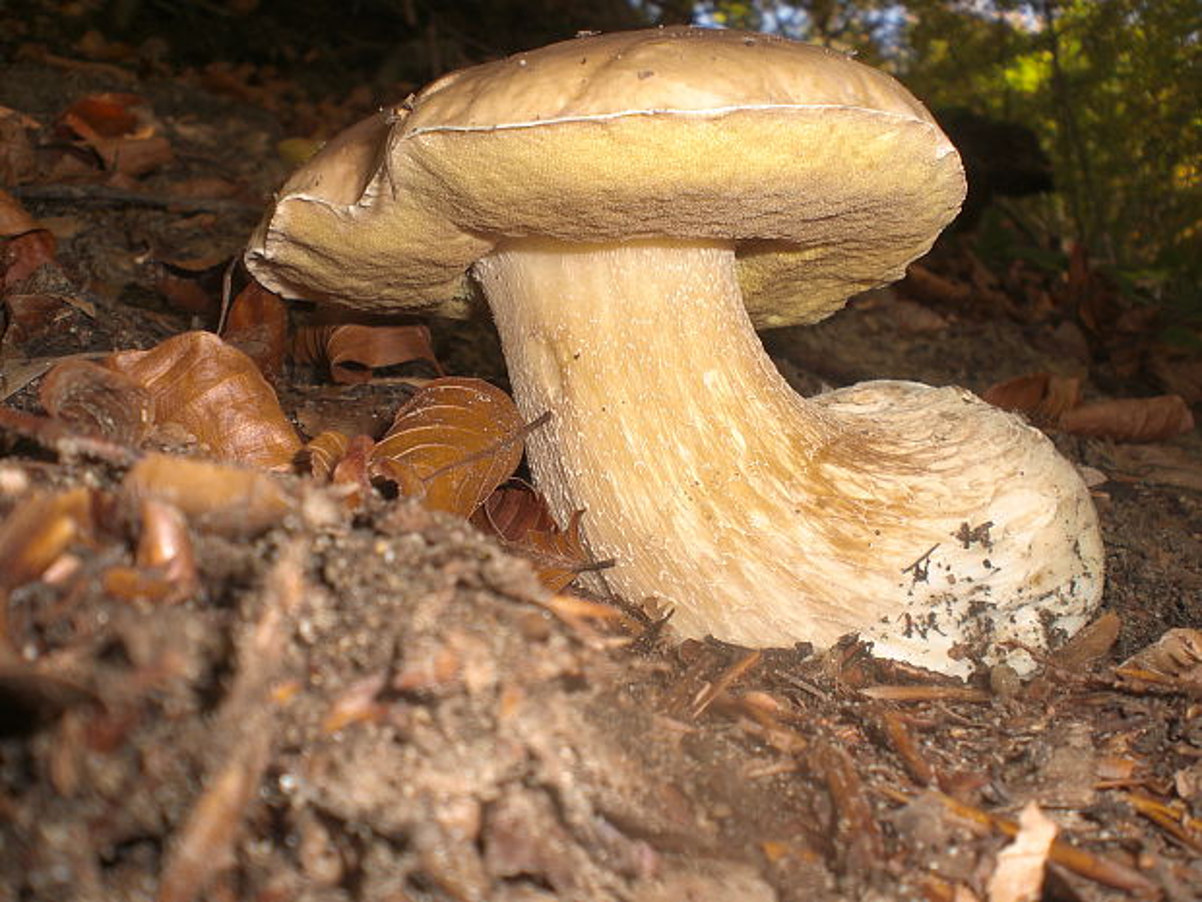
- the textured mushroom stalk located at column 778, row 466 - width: 5cm
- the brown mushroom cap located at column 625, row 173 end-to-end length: 11cm
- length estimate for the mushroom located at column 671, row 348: 17cm
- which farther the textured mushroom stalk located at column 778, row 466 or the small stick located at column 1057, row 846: the textured mushroom stalk
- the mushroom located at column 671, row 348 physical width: 11cm
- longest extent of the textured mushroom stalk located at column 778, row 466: 14cm
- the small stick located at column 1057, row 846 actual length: 4cm
